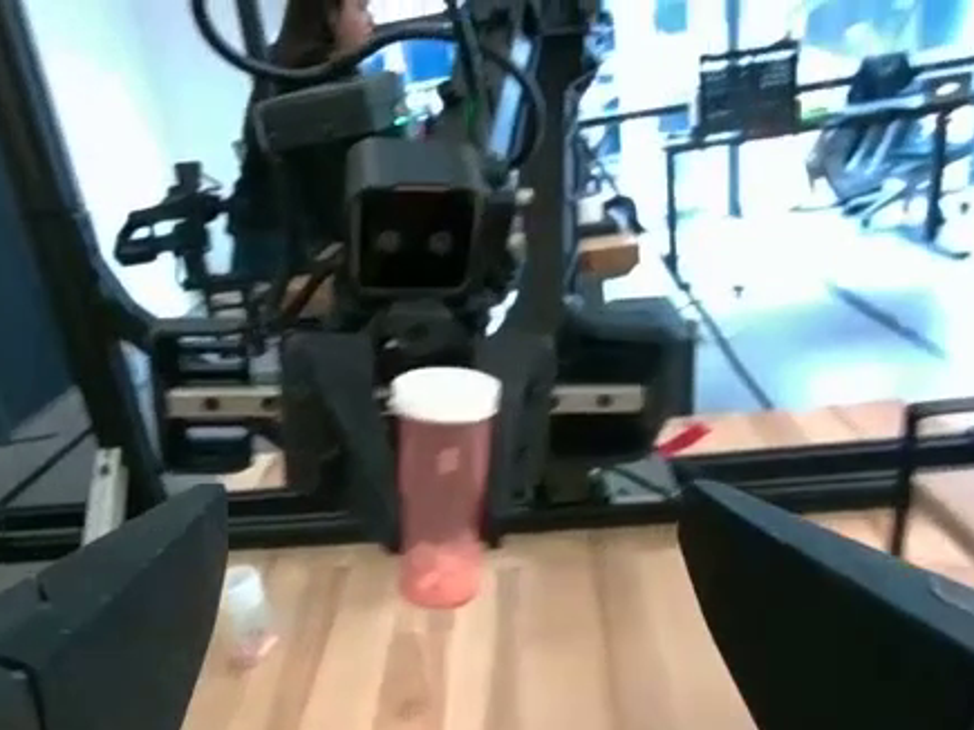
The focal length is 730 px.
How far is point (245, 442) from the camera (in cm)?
26.8
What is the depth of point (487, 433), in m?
0.183
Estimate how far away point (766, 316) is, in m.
3.269
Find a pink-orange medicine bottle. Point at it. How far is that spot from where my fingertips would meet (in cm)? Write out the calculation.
Where the fingertips would meet: at (473, 519), depth ≈ 10.9 cm
Pink-orange medicine bottle: at (444, 395), depth ≈ 18.3 cm
Ahead = object depth − fingertip depth = 18.3 − 10.9 = 7.4 cm
Right of the fingertips ≈ 0.0 cm
Down from the fingertips ≈ -1.9 cm
Total distance = √(ahead² + right² + down²) = √(7.4² + 0.0² + (-1.9)²) = 7.6 cm
